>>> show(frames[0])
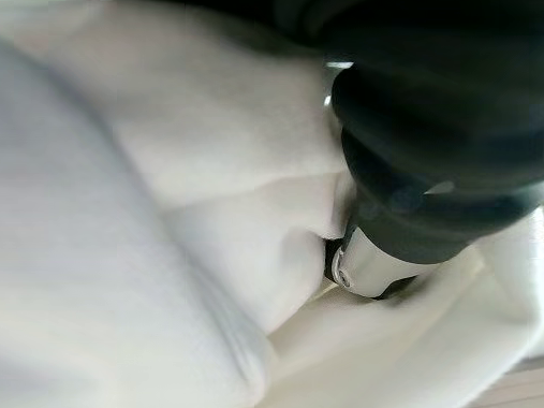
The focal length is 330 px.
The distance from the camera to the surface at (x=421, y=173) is 64 mm.
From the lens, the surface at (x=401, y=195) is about 71 mm away.
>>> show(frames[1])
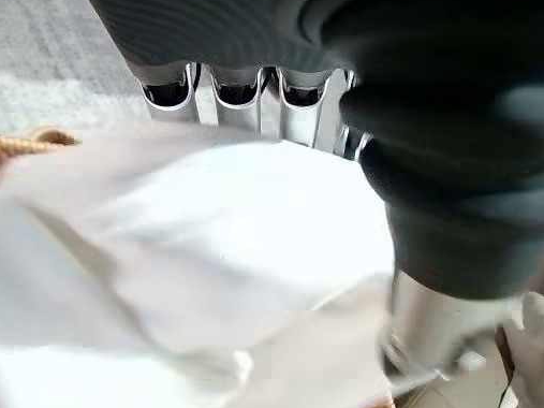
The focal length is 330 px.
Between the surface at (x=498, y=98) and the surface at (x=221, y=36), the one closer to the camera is the surface at (x=498, y=98).
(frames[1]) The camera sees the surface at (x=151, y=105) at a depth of 122 mm.
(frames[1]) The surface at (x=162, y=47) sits 86 mm from the camera.
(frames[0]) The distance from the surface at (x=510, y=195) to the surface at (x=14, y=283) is 105 mm.
